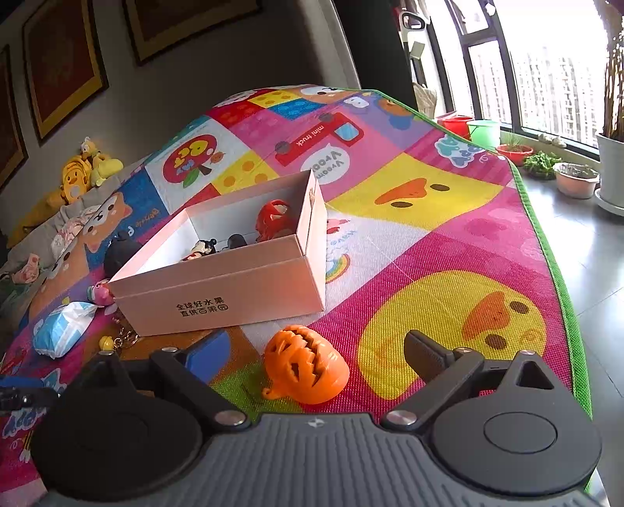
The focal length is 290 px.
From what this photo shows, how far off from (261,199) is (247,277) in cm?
19.1

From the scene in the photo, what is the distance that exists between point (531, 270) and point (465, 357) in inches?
6.47

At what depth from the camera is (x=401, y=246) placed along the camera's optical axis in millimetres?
264

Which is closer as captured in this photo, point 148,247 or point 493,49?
point 148,247

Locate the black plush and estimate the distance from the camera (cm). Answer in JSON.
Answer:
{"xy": [119, 256], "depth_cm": 35.1}

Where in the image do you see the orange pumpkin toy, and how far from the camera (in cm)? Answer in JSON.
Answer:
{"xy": [306, 367], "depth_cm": 15.2}

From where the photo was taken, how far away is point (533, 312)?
15.5 centimetres

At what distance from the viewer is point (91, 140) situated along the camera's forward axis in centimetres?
116.9

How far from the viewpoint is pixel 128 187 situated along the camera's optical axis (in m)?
0.528

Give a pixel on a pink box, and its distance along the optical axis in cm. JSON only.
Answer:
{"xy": [242, 289], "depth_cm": 21.4}

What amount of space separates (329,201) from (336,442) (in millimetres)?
405

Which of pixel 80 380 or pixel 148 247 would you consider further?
pixel 148 247

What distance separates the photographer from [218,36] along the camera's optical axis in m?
1.016

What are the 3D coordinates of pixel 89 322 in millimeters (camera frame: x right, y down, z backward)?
(-324, 86, -316)

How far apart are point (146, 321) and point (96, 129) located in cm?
160.6

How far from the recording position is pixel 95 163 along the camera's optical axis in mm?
1185

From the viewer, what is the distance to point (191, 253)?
33.6cm

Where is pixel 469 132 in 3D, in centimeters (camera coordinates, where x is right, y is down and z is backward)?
(136.2, -115.3, -214.5)

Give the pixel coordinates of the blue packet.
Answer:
(62,330)

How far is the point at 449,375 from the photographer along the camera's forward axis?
0.240 ft

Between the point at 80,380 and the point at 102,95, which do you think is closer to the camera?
the point at 80,380
